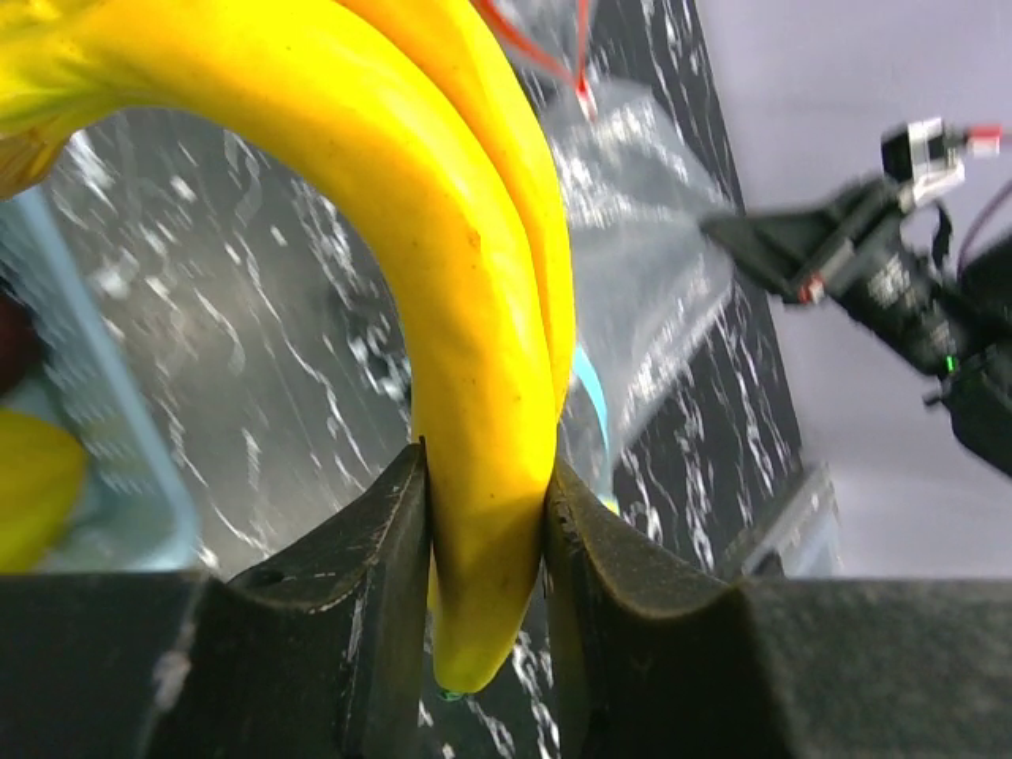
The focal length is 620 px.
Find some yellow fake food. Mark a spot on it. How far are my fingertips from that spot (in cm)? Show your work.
Where the fingertips would meet: pixel (487, 462), depth ≈ 14.9 cm
Yellow fake food: pixel (40, 457), depth ≈ 23.2 cm
Ahead = object depth - fingertip depth = 23.2 - 14.9 = 8.3 cm
Right of the fingertips ≈ -17.0 cm
Down from the fingertips ≈ 0.9 cm
Total distance = √(ahead² + right² + down²) = √(8.3² + (-17.0)² + 0.9²) = 18.9 cm
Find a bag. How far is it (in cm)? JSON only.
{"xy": [652, 280], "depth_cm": 41.9}
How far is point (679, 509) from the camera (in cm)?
56.8
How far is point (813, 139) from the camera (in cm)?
68.3
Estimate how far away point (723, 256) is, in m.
0.454
